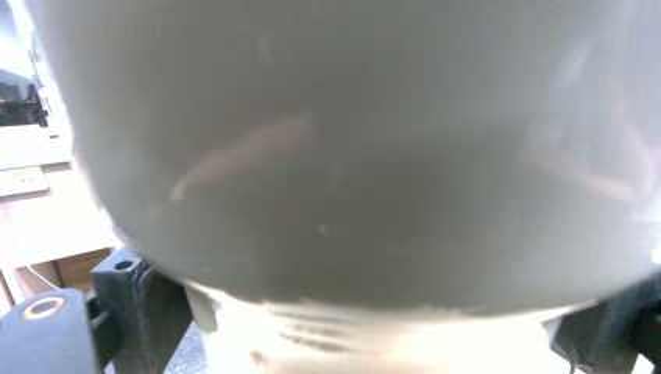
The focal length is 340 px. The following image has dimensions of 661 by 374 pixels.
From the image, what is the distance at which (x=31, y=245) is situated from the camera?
115.3 centimetres

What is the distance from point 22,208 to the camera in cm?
110.1

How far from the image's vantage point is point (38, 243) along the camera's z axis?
1.159 m

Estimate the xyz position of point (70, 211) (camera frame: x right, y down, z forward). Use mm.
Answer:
(-900, 83, 1164)

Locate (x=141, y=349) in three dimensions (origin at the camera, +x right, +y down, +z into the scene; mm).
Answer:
(-42, 36, 74)

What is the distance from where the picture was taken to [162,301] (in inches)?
3.14

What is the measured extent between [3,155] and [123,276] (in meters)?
1.351

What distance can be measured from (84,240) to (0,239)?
0.224 metres

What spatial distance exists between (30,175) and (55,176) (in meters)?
0.061

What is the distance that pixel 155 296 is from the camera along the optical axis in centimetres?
7.7

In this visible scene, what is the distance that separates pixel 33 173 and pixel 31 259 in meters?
0.323

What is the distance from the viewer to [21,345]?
2.29 inches

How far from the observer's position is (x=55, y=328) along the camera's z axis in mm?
62

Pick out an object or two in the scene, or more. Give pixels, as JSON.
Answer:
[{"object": "jar", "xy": [351, 156]}]

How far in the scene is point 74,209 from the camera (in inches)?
45.90
